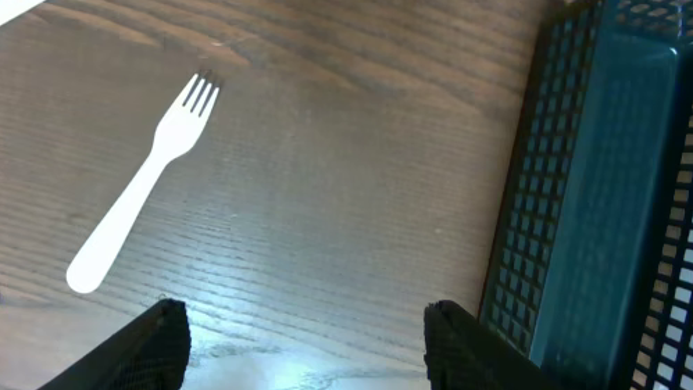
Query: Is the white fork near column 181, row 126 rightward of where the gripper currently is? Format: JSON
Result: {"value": false}
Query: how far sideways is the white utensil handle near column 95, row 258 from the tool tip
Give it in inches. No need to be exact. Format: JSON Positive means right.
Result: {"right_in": -5}
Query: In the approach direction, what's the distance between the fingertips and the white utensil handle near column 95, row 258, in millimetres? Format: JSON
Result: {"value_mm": 167}
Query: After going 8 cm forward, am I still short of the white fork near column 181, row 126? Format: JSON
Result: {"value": true}
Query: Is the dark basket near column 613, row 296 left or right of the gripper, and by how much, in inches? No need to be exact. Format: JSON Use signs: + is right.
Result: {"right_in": 9}
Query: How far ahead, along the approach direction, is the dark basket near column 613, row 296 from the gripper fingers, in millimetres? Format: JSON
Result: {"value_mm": 168}
